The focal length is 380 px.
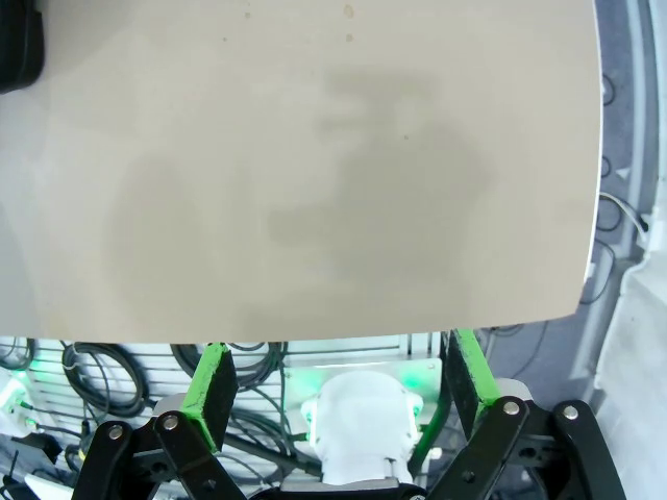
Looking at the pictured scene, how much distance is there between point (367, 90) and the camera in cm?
26.8

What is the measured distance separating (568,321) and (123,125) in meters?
1.638

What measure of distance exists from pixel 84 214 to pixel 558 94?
447 mm

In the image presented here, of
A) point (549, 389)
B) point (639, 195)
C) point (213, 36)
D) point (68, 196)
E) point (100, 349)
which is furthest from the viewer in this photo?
point (549, 389)

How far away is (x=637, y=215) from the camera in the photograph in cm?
115.3

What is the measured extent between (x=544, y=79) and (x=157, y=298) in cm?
40.6

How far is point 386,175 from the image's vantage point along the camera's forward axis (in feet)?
0.964

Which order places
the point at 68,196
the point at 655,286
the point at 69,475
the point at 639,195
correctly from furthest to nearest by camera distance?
the point at 639,195 > the point at 655,286 > the point at 69,475 > the point at 68,196

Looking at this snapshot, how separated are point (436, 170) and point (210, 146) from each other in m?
0.184

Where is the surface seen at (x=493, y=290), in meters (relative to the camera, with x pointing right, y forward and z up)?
(0.148, 0.331, -0.027)

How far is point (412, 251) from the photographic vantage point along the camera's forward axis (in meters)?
0.318

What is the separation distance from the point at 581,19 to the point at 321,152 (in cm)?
26.5

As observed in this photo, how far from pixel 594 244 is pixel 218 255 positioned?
4.714ft

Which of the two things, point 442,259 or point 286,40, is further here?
point 442,259

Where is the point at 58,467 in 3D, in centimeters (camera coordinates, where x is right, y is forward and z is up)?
(-74.6, 71.0, -55.6)

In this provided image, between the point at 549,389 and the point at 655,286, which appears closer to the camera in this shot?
the point at 655,286

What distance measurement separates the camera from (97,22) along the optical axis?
0.239m

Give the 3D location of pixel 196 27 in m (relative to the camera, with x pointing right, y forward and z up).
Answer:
(-0.111, 0.248, 0.187)

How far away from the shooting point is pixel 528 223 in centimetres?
30.4

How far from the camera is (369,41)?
0.252 meters

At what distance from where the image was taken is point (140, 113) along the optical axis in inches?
10.84

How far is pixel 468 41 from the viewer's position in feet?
0.813

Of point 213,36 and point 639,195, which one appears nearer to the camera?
point 213,36
